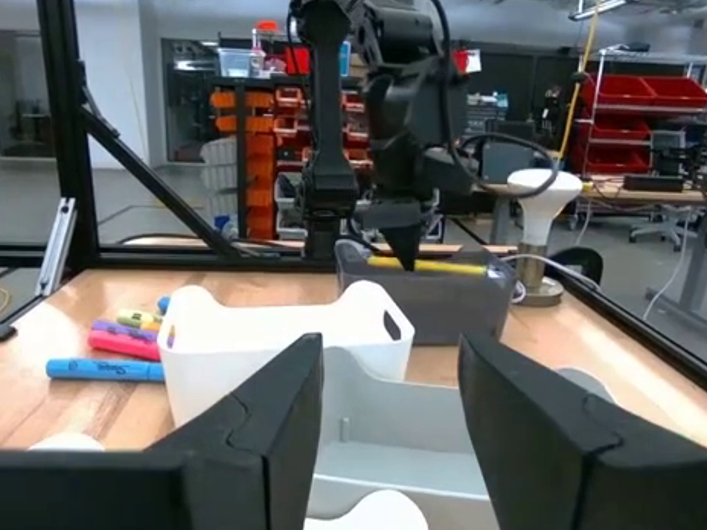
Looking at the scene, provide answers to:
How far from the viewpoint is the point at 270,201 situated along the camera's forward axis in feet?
8.390

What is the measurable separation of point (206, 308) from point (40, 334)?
211 millimetres

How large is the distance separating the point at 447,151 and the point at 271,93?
2148 mm

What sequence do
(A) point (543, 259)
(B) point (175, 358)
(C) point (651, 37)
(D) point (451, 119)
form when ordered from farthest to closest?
(C) point (651, 37) → (A) point (543, 259) → (D) point (451, 119) → (B) point (175, 358)

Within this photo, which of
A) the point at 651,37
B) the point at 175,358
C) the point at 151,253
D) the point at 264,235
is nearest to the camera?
the point at 175,358

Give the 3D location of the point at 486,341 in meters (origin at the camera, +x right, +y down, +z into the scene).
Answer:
(0.027, 0.015, 0.099)

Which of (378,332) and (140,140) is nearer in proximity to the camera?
(378,332)

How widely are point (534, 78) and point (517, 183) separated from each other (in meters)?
3.890

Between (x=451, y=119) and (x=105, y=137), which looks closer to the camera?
(x=451, y=119)

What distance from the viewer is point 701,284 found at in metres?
2.620

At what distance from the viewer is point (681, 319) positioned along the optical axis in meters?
2.656

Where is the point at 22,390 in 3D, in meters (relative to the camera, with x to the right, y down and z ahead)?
(-0.291, 0.110, 0.421)

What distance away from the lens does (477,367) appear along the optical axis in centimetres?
9.3

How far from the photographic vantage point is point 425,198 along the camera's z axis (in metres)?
0.552

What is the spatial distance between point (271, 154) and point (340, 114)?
180.5 centimetres

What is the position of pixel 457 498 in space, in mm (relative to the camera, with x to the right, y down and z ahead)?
(49, 109, 230)

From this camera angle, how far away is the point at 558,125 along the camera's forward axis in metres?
3.813

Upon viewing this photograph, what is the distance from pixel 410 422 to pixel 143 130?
5.139 m

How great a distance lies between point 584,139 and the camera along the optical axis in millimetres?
3709

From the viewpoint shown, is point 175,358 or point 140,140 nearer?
point 175,358

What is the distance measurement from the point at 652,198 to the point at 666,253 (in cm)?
184.8

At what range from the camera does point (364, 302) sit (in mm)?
498

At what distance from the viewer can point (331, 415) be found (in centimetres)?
38.7
